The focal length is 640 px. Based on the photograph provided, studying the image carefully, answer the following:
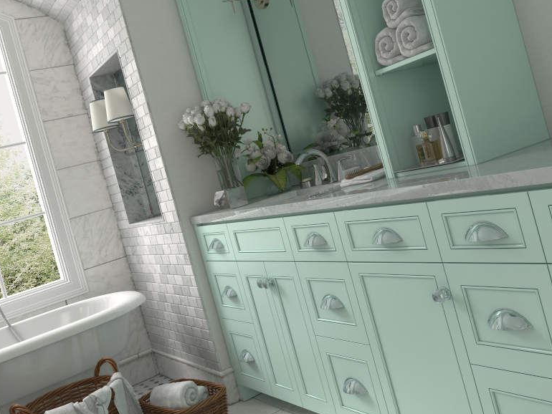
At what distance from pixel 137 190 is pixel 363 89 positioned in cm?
245

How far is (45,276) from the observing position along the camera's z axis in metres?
9.43

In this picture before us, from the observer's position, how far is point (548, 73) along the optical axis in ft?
7.85

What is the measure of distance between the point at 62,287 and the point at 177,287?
3.36 ft

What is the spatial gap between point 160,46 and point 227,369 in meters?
1.98

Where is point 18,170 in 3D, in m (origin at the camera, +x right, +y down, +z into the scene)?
(-3.74, -0.54, 9.32)

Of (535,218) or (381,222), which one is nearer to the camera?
(535,218)

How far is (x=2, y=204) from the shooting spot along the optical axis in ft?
30.1

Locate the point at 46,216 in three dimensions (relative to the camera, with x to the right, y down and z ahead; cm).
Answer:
(-163, 7, 459)

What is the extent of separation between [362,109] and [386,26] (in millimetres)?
725

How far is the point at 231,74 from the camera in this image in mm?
3972

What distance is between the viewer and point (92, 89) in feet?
14.8

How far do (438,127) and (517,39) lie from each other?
46 cm

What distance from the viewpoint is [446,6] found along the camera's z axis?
2240mm

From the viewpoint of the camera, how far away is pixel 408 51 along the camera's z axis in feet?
7.96

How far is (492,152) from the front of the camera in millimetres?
2298

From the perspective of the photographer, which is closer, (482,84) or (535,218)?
(535,218)

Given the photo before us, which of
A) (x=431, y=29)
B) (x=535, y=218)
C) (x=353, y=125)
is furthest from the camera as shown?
(x=353, y=125)

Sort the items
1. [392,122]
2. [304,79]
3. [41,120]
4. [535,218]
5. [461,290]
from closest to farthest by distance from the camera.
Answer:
[535,218]
[461,290]
[392,122]
[304,79]
[41,120]

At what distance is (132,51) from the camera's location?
3721 millimetres

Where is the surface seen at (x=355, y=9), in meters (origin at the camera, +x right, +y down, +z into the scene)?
(0.33, -0.83, 2.60)

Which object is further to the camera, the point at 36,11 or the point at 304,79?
the point at 36,11

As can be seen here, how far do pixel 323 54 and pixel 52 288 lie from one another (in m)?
2.57
